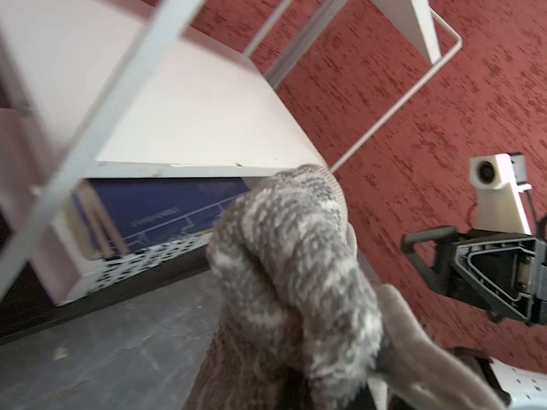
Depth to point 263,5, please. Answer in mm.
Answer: Roughly 733 mm.
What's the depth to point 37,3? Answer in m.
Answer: Roughly 0.206 m.
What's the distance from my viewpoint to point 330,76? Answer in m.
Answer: Roughly 0.843 m.
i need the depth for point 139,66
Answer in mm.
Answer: Roughly 126 mm.
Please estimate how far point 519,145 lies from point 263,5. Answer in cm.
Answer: Roughly 65.2 cm.
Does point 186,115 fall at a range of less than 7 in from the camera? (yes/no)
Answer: No.
